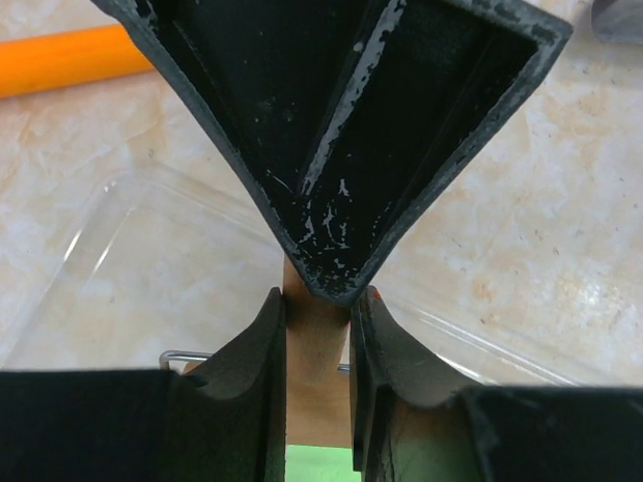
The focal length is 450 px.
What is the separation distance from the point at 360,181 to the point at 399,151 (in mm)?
10

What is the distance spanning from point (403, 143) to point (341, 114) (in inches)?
0.52

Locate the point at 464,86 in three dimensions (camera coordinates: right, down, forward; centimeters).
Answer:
(2.4, -2.6, 7.6)

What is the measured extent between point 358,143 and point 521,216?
215mm

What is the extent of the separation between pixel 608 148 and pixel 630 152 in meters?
0.013

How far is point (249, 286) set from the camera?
27.8cm

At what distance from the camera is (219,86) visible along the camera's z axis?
0.083 m

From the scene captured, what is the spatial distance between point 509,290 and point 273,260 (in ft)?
0.468

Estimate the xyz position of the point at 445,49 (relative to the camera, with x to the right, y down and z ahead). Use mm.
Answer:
(20, -32, 73)

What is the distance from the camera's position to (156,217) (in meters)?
0.296

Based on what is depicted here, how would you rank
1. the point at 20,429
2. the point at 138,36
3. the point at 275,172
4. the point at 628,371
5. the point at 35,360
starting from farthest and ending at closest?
the point at 35,360
the point at 628,371
the point at 275,172
the point at 138,36
the point at 20,429

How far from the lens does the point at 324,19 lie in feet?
0.242

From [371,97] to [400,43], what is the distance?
0.010m

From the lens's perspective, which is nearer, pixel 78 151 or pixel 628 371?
pixel 628 371

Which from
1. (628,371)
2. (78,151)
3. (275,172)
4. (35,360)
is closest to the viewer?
(275,172)

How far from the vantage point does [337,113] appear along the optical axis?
0.081 meters

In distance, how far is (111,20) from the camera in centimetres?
33.5

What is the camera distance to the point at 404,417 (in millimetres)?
60

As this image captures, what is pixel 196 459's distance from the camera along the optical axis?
0.158 ft

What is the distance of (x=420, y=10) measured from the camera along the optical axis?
0.069 m

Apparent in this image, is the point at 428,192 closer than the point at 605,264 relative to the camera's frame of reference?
Yes

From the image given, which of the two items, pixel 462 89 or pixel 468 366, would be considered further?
pixel 468 366

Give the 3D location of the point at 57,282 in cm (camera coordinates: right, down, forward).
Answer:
(-17.3, 2.7, 29.4)
